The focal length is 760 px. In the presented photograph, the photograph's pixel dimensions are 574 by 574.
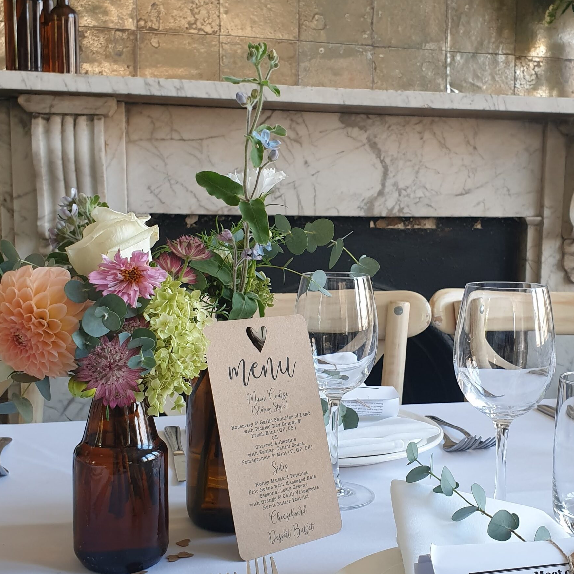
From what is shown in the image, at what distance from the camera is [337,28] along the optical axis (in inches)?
96.1

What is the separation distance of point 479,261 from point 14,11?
164cm

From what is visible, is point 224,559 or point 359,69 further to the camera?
point 359,69

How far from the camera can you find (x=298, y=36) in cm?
243

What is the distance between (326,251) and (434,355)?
1.70ft

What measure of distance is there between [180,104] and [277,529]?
1.90m

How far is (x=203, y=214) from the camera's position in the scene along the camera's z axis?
2.45 metres

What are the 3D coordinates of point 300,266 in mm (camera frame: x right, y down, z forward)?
(47, -69, 2603)

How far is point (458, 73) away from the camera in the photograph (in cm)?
252

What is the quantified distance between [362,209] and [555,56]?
84 centimetres

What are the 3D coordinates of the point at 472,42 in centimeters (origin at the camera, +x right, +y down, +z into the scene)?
(61, -80, 252)

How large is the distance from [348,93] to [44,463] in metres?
1.66

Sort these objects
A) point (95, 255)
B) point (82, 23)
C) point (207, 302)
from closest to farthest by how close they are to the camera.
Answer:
point (95, 255) → point (207, 302) → point (82, 23)

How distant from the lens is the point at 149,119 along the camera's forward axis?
7.69 ft

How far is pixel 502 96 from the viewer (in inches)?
92.1

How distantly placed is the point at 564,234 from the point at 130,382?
7.67 ft

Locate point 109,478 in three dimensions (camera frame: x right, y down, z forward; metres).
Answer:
(-0.13, 0.14, 0.57)

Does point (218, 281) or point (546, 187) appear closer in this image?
point (218, 281)

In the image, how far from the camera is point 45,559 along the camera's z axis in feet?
1.98

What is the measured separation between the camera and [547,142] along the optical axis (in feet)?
8.41

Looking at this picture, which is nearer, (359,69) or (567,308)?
(567,308)

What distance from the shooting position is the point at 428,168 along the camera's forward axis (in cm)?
252

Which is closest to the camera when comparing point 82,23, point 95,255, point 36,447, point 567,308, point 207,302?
point 95,255
